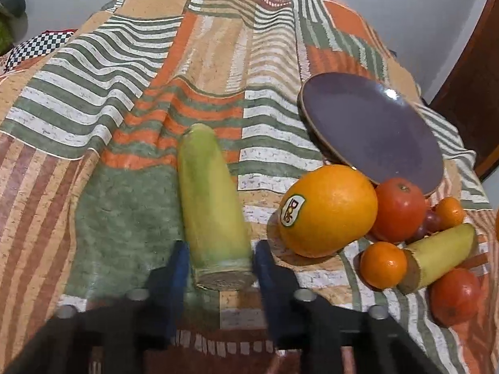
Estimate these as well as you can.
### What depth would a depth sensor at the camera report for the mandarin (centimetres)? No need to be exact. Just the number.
13

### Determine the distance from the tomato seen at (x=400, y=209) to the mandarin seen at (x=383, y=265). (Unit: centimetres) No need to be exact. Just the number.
4

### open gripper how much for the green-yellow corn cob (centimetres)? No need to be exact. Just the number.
3

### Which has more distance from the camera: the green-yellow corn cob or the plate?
plate

